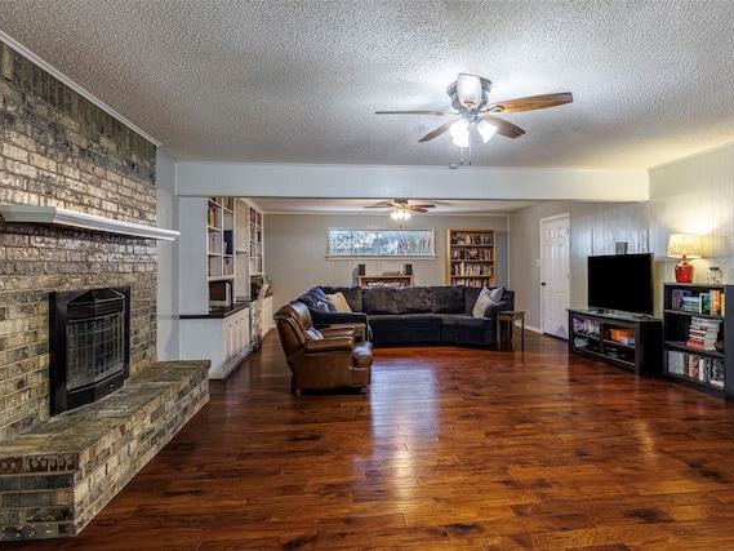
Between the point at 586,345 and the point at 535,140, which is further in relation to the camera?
the point at 586,345

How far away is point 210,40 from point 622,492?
3226mm

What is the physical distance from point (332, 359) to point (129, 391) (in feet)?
5.66

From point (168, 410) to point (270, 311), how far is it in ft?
17.5

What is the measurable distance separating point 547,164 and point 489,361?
8.20ft

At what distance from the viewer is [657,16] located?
203 centimetres

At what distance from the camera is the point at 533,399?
13.3 feet

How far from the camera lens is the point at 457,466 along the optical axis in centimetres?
272

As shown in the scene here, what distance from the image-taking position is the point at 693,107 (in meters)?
3.20

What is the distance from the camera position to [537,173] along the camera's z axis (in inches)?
203

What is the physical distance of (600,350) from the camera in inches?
218

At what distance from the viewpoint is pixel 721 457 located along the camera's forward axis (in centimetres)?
282

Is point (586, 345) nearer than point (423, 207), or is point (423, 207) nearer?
point (586, 345)

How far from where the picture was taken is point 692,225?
4.61m

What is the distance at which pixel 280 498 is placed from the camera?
238 centimetres

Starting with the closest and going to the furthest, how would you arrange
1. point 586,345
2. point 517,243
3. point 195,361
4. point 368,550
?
point 368,550 < point 195,361 < point 586,345 < point 517,243

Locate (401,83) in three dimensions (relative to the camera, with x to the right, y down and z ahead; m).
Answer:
(0.22, -1.19, 2.74)

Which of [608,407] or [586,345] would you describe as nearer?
[608,407]

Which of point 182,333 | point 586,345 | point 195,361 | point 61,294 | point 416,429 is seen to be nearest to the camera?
point 61,294

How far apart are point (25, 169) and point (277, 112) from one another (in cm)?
161

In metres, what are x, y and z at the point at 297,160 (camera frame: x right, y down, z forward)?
(-0.73, -1.21, 4.67)

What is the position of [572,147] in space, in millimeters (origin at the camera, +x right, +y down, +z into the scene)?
(1965, -1224, 4245)

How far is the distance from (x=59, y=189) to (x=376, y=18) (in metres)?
2.11
